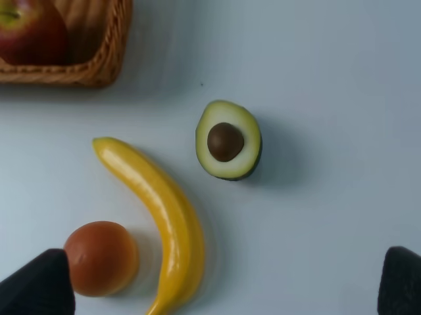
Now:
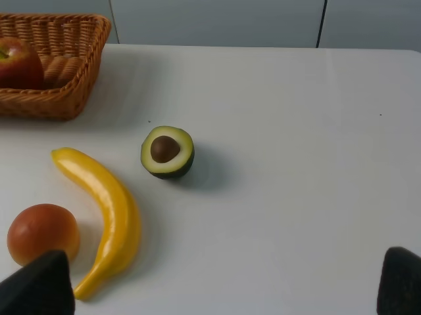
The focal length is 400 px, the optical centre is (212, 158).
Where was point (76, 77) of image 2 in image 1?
[105, 43]
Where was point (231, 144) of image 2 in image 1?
[308, 115]
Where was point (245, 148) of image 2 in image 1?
[327, 121]
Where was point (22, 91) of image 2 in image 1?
[44, 69]
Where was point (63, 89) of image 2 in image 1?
[92, 63]
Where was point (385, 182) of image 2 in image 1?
out of view
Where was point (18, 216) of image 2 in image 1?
[66, 247]
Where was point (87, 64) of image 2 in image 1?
[116, 18]
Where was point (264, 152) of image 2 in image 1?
[352, 126]
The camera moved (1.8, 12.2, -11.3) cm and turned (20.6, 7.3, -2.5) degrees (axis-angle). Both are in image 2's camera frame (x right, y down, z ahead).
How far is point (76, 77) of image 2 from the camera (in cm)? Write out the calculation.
In image 1: (105, 43)
Lens distortion: small
Corrected for the turn = (105, 43) rotated by (-20.6, -7.3, 2.5) degrees = (55, 183)
Parallax in y = 183 - 77 = 106 px
Pixels from centre = 183 - 158 = 25 px
Depth = (focal length · move down - pixels from centre · move ahead) / parallax = (400 · 12.2 - 25 · (-11.3)) / 106 = (4880 - (-282.5)) / 106 = 5162.5 / 106 = 48.7 cm
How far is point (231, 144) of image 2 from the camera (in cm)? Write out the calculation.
In image 1: (308, 115)
Lens distortion: small
Corrected for the turn = (308, 115) rotated by (-20.6, -7.3, 2.5) degrees = (255, 264)
Parallax in y = 264 - 144 = 120 px
Pixels from centre = 264 - 158 = 106 px
Depth = (focal length · move down - pixels from centre · move ahead) / parallax = (400 · 12.2 - 106 · (-11.3)) / 120 = (4880 - (-1197.8)) / 120 = 6077.8 / 120 = 50.6 cm
